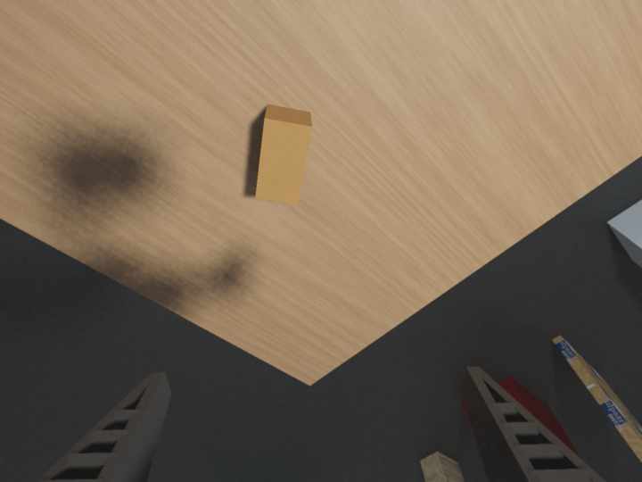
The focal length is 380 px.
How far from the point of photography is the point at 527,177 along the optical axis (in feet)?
1.056

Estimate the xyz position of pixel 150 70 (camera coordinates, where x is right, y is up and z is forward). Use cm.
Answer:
(-11.6, 11.6, 25.8)

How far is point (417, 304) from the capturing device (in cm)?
39.8

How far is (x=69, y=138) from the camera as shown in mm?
280

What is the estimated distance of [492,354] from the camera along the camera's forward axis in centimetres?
156.9

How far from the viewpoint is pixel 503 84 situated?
27.8cm

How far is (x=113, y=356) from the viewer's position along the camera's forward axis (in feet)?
4.706

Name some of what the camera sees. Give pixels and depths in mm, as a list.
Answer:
- block (283, 153): 260 mm

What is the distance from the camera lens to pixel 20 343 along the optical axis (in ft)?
4.479

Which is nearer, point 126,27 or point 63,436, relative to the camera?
point 126,27

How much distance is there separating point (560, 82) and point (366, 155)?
150mm

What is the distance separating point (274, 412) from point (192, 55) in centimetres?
170.8

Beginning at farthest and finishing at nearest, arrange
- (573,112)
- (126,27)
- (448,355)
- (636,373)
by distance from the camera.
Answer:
(636,373), (448,355), (573,112), (126,27)

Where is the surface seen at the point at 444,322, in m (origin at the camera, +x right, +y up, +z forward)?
(0.470, -0.311, 1.443)

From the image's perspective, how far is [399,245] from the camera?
35.4 centimetres

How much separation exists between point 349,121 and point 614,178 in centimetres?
121.3

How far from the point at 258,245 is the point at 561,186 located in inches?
10.69

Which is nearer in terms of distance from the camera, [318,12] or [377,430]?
[318,12]
